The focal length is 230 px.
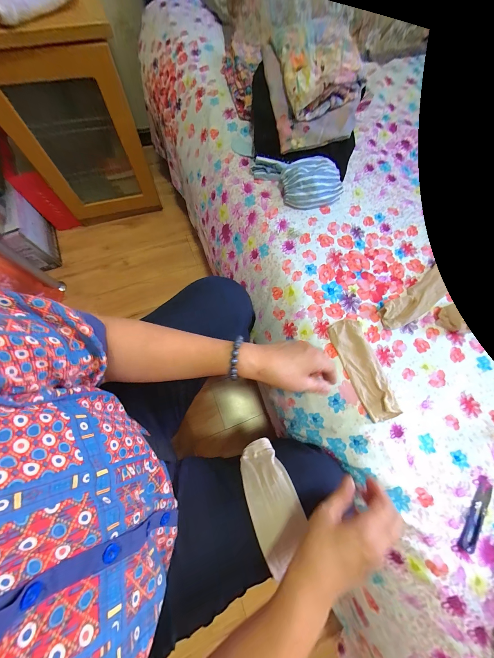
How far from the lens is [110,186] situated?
0.91 meters

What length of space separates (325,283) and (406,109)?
1.824 feet

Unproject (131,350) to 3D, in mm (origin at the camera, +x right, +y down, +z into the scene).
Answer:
(-150, 28, 300)

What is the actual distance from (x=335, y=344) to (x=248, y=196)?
14.68 inches

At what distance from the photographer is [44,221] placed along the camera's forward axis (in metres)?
0.96

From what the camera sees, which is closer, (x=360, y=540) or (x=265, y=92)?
(x=360, y=540)

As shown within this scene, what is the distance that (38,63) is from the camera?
20.08 inches

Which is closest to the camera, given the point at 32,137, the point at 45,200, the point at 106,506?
the point at 106,506

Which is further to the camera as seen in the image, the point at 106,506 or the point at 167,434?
the point at 167,434

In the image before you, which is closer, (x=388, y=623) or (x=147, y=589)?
(x=147, y=589)

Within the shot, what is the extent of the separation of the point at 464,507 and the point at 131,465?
1.579ft

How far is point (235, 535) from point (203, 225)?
701 mm

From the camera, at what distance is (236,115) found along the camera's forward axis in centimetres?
54.5

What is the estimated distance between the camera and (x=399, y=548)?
0.35 meters

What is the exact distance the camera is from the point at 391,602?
0.36m

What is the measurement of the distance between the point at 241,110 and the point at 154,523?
783 mm

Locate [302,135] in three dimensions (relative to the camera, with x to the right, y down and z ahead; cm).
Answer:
(11.0, -38.6, 45.9)

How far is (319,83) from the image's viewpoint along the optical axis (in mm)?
410

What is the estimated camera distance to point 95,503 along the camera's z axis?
204 millimetres

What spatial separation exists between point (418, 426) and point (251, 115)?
71.4 centimetres

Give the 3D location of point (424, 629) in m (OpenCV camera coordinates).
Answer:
(0.254, 0.432, 0.331)

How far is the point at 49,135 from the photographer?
0.75 m

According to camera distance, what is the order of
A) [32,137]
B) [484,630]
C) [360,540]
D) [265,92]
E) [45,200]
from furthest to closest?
1. [45,200]
2. [32,137]
3. [265,92]
4. [484,630]
5. [360,540]
